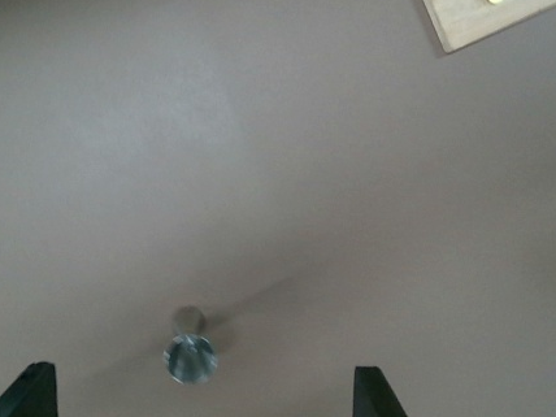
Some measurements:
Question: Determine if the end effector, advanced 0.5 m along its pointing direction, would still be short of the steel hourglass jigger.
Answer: nope

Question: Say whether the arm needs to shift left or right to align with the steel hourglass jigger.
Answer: left

